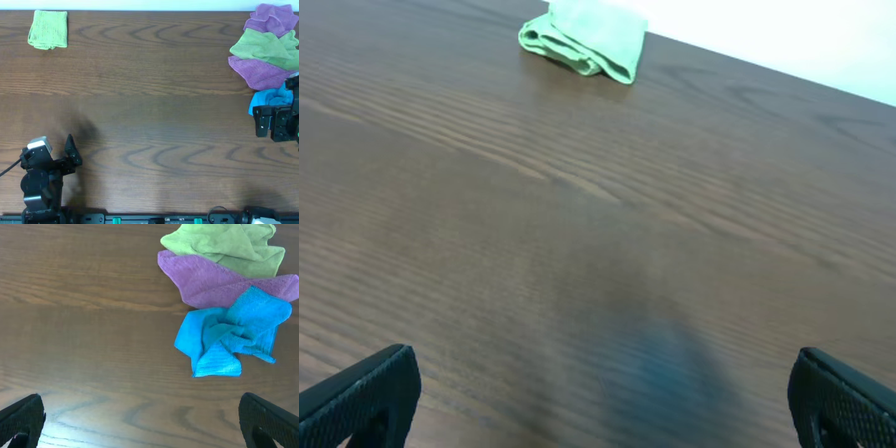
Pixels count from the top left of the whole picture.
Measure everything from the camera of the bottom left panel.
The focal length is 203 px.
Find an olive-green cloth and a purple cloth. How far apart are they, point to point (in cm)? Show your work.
Olive-green cloth: at (227, 242), depth ≈ 40.2 cm
Purple cloth: at (222, 283), depth ≈ 38.3 cm
Offset across the image ≈ 9.0 cm
Depth offset = 40.2 - 38.3 = 1.9 cm
Total distance = √(offset across the image² + depth offset²) = √(9.0² + 1.9²) = 9.2 cm
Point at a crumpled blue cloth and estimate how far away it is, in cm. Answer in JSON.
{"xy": [230, 339], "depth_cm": 34.8}
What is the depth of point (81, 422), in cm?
37.5
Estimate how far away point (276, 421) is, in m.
0.07
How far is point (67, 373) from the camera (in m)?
0.40
